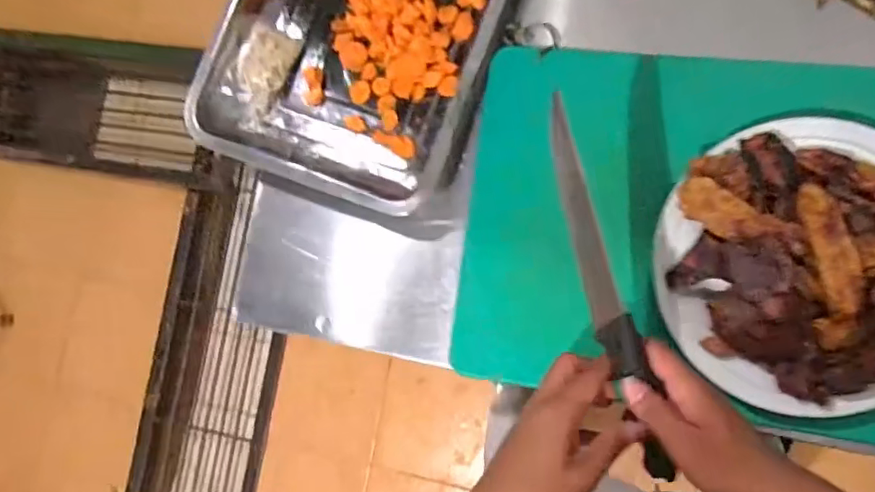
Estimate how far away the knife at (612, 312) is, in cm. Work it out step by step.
Edges: (550, 116), (674, 478)
True span across the view ≈ 25.7 cm
Apparent span = √((674 − 550)² + (478 − 116)²) = 383 px
Focal length ≈ 580 px
Distance from the camera = focal length × true span ÷ apparent span = 580 × 25.7 ÷ 383 = 38.9 cm
